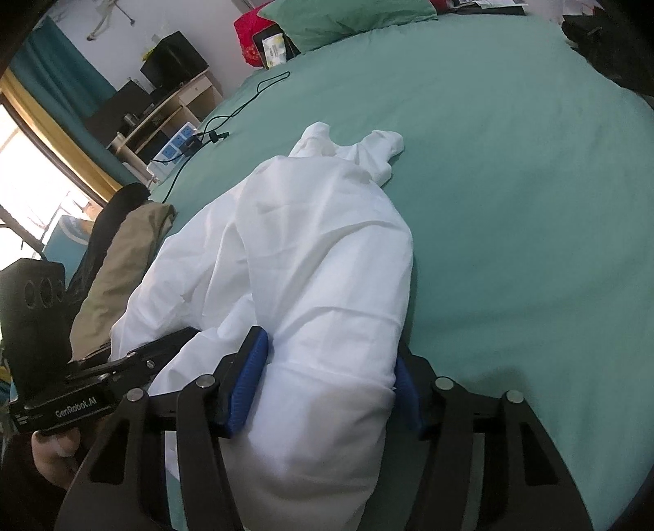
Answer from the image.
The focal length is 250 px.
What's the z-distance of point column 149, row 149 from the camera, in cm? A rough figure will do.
128 cm
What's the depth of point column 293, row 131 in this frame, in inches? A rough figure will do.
11 in
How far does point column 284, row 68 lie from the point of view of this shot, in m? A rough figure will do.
0.71 m
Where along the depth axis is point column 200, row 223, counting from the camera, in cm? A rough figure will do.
15 cm
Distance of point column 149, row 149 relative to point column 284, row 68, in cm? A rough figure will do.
122 cm
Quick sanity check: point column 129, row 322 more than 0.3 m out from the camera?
Nope
